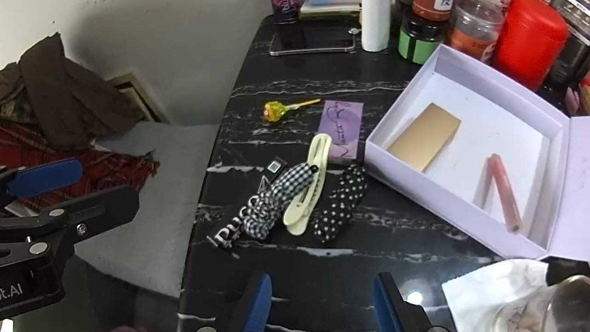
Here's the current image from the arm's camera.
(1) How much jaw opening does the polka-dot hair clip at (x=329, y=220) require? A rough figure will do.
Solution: About 3 cm.
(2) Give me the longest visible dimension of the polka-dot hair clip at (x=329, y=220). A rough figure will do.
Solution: About 9 cm.
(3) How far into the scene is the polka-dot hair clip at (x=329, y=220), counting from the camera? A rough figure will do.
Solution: About 28 cm.
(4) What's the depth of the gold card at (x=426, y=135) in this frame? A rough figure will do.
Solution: About 29 cm.
